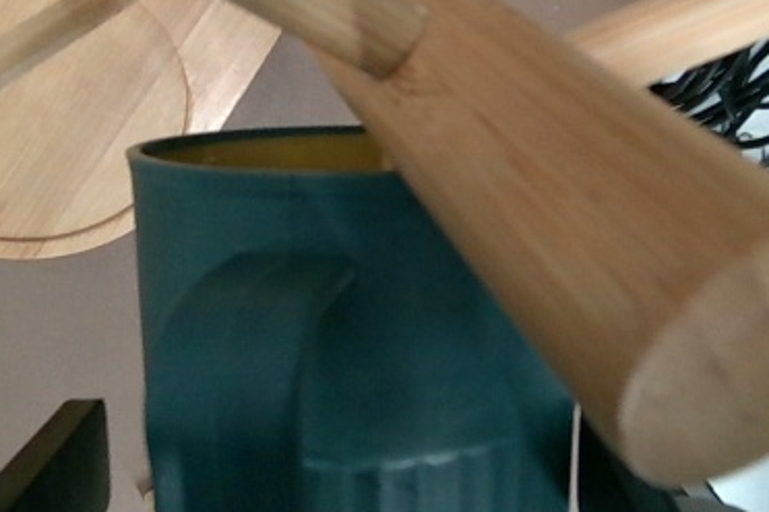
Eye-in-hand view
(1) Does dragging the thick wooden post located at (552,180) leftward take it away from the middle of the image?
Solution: no
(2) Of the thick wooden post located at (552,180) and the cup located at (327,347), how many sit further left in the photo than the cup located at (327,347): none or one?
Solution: none
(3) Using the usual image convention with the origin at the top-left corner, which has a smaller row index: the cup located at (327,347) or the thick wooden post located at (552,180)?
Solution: the thick wooden post
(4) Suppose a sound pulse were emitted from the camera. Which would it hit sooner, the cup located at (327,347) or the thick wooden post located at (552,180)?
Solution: the thick wooden post
